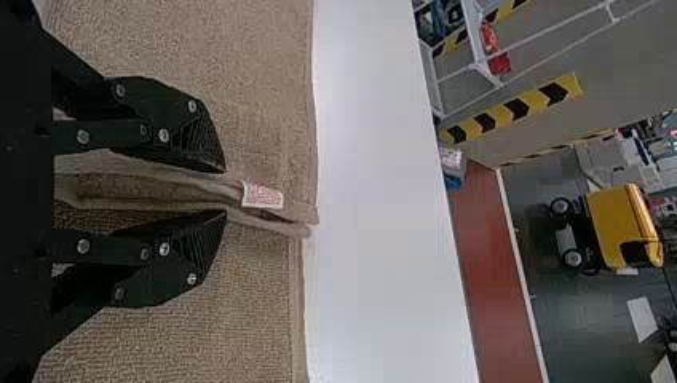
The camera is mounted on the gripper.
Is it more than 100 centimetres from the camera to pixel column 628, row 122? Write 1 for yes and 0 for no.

1

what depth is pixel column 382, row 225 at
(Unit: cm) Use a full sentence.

Relative to the camera, pixel column 382, row 225 sits at a depth of 32.6 centimetres.

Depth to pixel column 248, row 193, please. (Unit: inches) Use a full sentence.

The camera is separated from pixel column 248, row 193 by 8.5 inches.

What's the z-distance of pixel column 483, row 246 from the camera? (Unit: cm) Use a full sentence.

Pixel column 483, row 246 is at a depth of 232.0 centimetres.

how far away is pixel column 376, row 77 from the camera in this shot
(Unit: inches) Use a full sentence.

From the lens, pixel column 376, row 77 is about 15.5 inches away.

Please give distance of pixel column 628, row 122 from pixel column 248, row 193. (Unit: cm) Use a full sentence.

As the crow flies, pixel column 628, row 122 to pixel column 248, row 193 is 269.8 centimetres.

